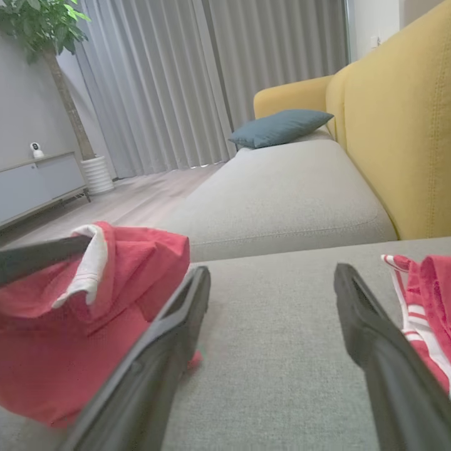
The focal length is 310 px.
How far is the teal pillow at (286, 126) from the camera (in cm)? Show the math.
Actual size: about 55.0 cm
Edges: (234, 143), (328, 113)
Size in the image = sqrt((328 - 234)^2 + (143 - 113)^2) = 99 px
Depth = focal length * actual size / size in the image = 310 * 55.0 / 99 = 172.2 cm
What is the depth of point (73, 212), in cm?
268.7
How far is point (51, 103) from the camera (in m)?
3.009
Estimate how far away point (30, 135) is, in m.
2.759
